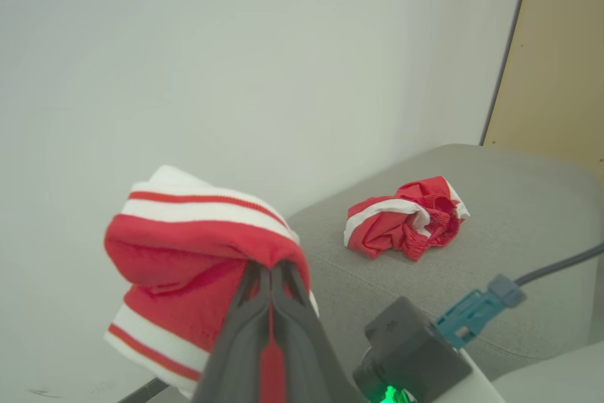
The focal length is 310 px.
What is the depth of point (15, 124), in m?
0.347
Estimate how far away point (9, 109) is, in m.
0.337
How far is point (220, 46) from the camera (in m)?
0.487
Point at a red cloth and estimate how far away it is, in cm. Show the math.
Location: (407, 221)
Edge pixels: (347, 247), (462, 202)
Size in the image = √((462 - 347)² + (247 - 202)²) = 123 px
Physical size ≈ 21.0 cm
Depth = focal length · physical size / size in the image = 310 · 21.0 / 123 = 52.9 cm
